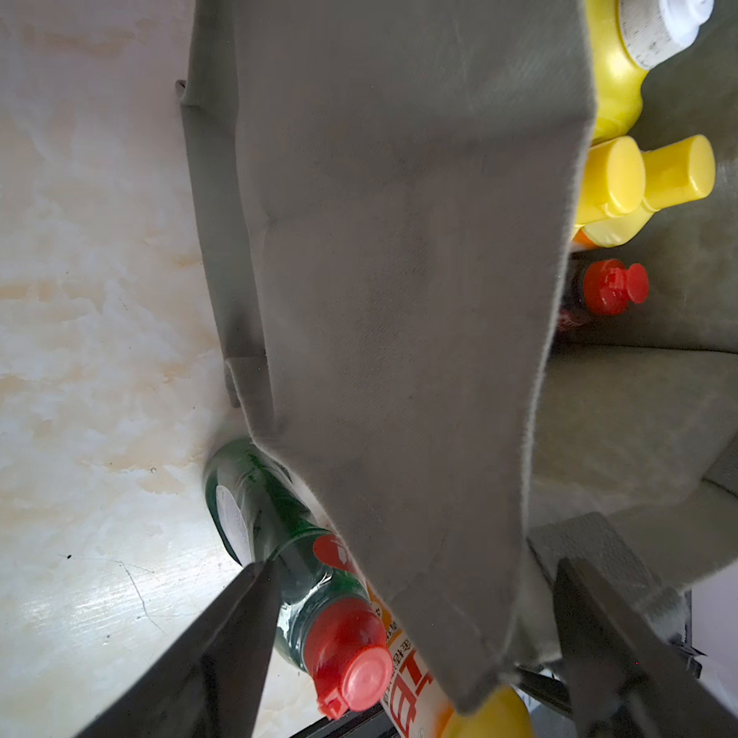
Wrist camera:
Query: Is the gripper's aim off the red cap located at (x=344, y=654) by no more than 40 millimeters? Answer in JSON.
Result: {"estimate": false}
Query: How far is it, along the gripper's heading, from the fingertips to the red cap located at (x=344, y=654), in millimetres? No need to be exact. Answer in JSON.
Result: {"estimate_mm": 23}
